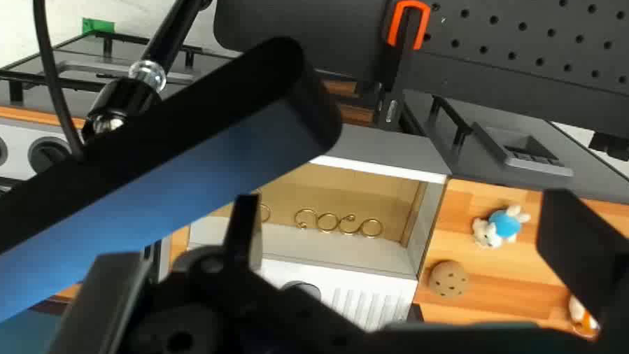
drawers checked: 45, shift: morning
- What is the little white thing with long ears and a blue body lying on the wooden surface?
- a toy bunny
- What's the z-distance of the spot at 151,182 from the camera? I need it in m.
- 0.18 m
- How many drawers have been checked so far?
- 45 drawers
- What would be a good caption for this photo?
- A gripper's view of a toy-kitchen-like setup with small toys on wood.
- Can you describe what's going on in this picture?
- Dark gripper parts and a long black and blue object fill much of the foreground. Behind them is what looks like a play kitchen, with an open compartment holding curvy gold-coloured metal pieces. To the right, a few small toys rest on a wooden surface, and a black panel with holes runs across the top.
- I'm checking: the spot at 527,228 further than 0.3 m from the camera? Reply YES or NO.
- YES
